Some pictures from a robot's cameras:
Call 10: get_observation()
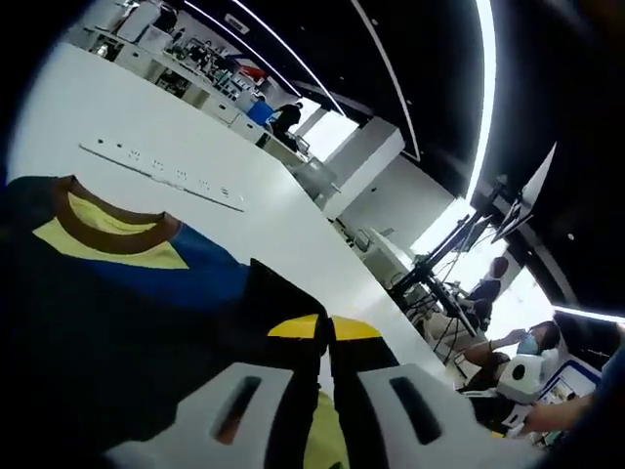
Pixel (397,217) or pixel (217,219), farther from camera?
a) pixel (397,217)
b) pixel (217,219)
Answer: a
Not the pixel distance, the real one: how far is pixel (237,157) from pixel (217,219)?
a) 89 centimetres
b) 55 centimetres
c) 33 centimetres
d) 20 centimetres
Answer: c
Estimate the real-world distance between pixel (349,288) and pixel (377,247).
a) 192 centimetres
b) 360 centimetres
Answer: a
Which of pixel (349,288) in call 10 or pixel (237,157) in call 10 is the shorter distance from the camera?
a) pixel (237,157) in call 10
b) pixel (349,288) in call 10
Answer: b
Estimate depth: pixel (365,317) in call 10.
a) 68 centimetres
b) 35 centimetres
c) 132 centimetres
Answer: b
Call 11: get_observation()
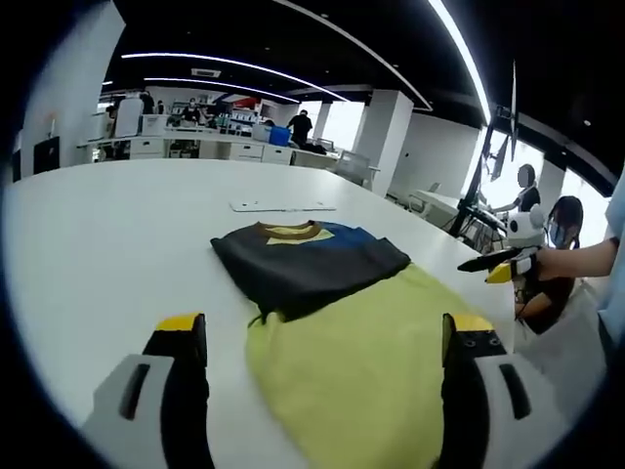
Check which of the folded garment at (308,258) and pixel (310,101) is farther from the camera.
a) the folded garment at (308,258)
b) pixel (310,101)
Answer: b
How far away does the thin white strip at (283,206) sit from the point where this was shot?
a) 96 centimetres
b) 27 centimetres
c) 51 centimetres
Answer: c
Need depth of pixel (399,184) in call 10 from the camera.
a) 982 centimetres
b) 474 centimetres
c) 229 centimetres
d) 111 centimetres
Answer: b
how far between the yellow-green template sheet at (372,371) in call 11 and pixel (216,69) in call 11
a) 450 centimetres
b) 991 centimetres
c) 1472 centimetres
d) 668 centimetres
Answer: d
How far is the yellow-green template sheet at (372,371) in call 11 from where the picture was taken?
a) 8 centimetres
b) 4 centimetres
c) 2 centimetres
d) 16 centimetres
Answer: d
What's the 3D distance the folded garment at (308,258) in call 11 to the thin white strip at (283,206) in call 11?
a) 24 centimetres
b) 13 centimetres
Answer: a
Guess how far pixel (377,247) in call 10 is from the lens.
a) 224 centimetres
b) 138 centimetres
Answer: a
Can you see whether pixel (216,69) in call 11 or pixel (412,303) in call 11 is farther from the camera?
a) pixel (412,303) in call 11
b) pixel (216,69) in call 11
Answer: b
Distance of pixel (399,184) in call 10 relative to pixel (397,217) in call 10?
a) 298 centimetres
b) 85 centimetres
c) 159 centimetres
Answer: b
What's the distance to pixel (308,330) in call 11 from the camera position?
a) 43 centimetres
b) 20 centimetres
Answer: b
